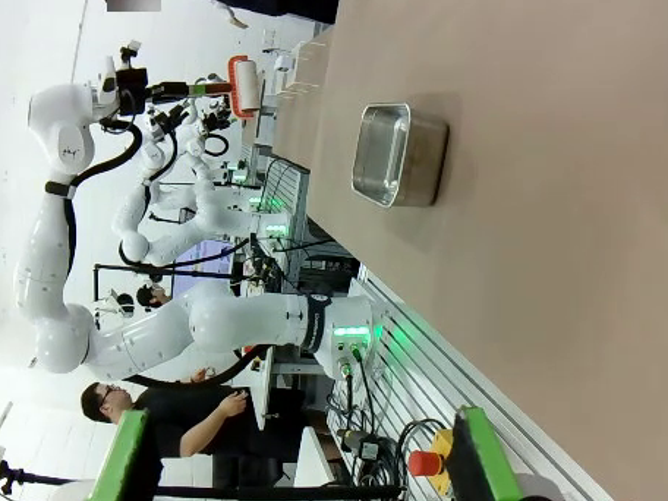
Q: how far apart the surface at [393, 270] and the surface at [98, 240]
Use m. No need to be exact.
A: 4.2 meters.
Q: Give me the depth of the surface at [50, 444]. Use m. No need to be exact.
A: 3.3 meters.
Q: Tell me the distance between the camera and the surface at [261, 323]. Use m. No need to be exact.
A: 1.1 meters.
Q: How much distance separates the camera from the surface at [15, 151]? Use m. No need to be exact.
A: 3.8 meters.
Q: camera to the surface at [98, 240] distance pls
Use m. No need to be exact.
A: 4.3 meters.
Q: Checking: how far is the surface at [393, 270] from my camera right now? Use m. No need to be exact.
A: 0.7 meters.
